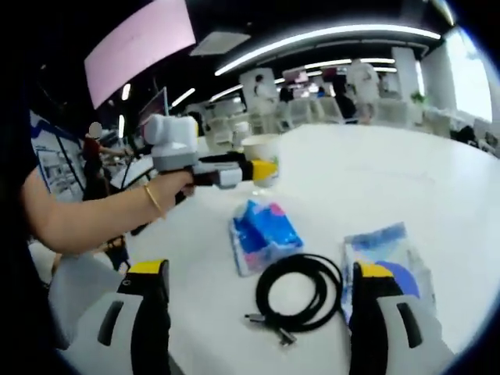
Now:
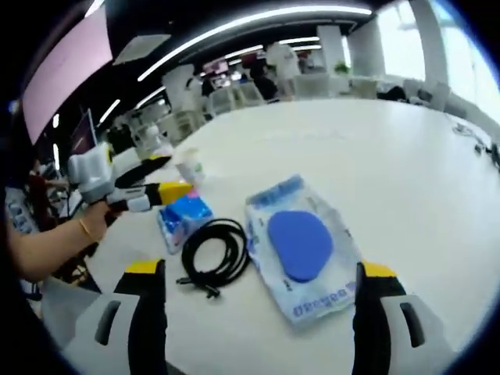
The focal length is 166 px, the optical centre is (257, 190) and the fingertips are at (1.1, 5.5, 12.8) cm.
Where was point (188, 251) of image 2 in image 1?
[265, 281]
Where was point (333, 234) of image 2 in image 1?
[423, 297]
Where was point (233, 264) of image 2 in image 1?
[317, 310]
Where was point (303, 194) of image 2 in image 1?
[403, 246]
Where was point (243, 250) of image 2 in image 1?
[334, 298]
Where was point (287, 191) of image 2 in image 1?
[389, 238]
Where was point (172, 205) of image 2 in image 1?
[251, 217]
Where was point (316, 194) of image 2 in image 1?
[415, 248]
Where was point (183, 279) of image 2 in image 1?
[254, 315]
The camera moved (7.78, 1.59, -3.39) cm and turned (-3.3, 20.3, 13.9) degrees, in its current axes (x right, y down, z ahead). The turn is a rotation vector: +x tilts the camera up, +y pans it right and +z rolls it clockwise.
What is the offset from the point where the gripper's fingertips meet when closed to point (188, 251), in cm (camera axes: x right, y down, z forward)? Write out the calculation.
In image 1: (265, 281)
Lens distortion: too large to triangulate
Depth by eye ≈ 23.1 cm
Right of the camera ≈ -10.8 cm
Down from the camera ≈ 9.6 cm
Offset = (right, down, depth) − fingertips = (-10.8, 9.6, 23.1) − (1.1, 5.5, 12.8) = (-11.9, 4.1, 10.3) cm
Would closing now pinch that exact spot? no
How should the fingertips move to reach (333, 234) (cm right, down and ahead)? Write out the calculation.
In image 1: (423, 297)
Lens distortion: too large to triangulate
Depth by eye ≈ 19.1 cm
Right of the camera ≈ 9.8 cm
Down from the camera ≈ 5.7 cm
Offset = (right, down, depth) − fingertips = (9.8, 5.7, 19.1) − (1.1, 5.5, 12.8) = (8.7, 0.2, 6.3) cm
Would closing now pinch that exact spot? no
